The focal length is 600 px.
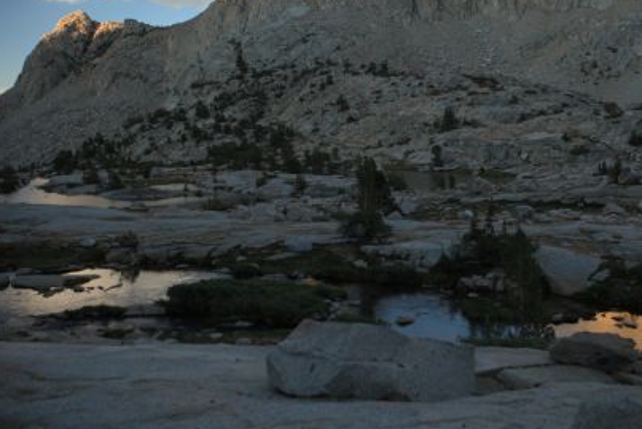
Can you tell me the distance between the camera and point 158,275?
29374 millimetres

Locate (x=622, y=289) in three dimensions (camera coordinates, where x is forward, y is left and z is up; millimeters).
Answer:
(22856, -11719, -2924)

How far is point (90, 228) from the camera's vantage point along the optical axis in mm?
38164

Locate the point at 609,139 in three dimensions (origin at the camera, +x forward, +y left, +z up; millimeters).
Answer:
(59612, -29713, 7677)

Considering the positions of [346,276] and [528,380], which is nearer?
[528,380]

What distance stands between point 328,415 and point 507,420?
2.34 meters

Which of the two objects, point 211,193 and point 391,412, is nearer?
point 391,412

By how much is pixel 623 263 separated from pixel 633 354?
15.5 m

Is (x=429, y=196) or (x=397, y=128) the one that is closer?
(x=429, y=196)

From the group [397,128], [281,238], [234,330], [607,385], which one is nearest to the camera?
[607,385]

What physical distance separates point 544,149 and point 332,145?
26874 mm

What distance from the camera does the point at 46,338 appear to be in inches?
764

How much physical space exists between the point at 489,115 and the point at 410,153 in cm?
1494

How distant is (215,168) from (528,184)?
35847 millimetres

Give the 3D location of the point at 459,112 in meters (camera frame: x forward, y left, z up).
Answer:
(77.89, -18.35, 13.49)

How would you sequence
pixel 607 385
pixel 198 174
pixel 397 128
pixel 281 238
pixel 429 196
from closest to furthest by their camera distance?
pixel 607 385
pixel 281 238
pixel 429 196
pixel 198 174
pixel 397 128

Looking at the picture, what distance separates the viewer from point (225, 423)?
323 inches

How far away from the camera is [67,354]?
1272 cm

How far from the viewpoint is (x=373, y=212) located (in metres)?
32.9

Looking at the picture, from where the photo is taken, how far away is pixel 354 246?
1249 inches

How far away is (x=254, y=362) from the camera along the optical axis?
1210cm

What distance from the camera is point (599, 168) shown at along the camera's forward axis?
47.7 meters

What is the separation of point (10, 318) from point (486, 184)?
37.0 m
